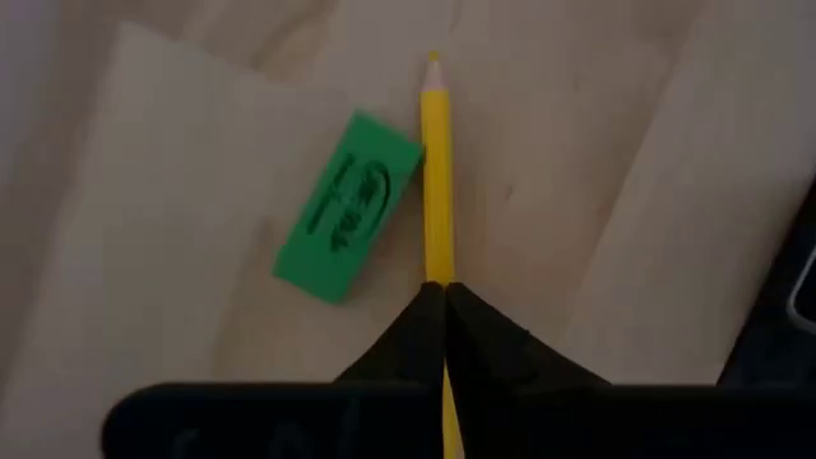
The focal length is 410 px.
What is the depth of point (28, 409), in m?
0.114
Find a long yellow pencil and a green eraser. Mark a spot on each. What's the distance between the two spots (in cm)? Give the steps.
Long yellow pencil: pixel (435, 101), depth ≈ 10.7 cm
Green eraser: pixel (347, 211), depth ≈ 10.8 cm
Gap in the image plane ≈ 3.7 cm
Depth gap = 10.8 − 10.7 = 0.1 cm
Distance = √(gap in the image plane² + depth gap²) = √(3.7² + 0.1²) = 3.7 cm
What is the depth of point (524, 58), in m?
0.114
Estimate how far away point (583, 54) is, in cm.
11.6
